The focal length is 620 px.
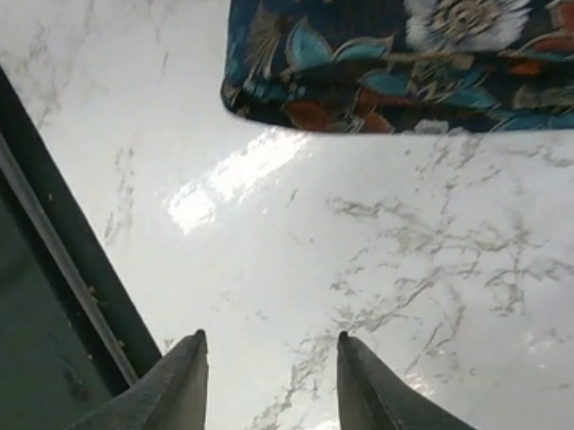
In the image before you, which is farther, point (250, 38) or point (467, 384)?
point (467, 384)

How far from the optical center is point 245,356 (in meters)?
0.233

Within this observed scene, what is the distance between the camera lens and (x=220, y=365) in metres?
0.237

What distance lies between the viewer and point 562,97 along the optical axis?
0.583 ft

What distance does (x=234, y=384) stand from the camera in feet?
0.772

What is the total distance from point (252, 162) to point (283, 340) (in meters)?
0.067

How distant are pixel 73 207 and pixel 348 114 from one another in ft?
0.402

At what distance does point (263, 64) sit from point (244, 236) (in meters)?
0.080

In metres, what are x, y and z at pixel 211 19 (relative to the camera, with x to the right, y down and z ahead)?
(-0.028, -0.070, 0.230)

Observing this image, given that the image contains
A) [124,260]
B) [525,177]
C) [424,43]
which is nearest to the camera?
[424,43]

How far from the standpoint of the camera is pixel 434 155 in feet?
0.683

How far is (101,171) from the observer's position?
248 millimetres

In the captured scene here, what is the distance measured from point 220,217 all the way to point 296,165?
1.39 inches

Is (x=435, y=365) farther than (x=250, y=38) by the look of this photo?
Yes

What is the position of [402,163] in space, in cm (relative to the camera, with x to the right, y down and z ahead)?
(3.9, -1.7, 21.1)

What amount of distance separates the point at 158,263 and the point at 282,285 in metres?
0.052

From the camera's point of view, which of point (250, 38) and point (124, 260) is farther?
point (124, 260)

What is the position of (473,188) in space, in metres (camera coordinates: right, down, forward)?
(0.061, -0.008, 0.205)

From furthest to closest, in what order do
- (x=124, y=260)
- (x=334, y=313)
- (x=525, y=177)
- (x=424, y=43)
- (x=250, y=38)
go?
1. (x=124, y=260)
2. (x=334, y=313)
3. (x=525, y=177)
4. (x=250, y=38)
5. (x=424, y=43)

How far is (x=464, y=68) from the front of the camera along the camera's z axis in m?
0.188

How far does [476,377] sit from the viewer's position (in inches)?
8.14

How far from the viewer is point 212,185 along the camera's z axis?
0.766ft

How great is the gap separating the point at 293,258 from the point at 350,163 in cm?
4.0
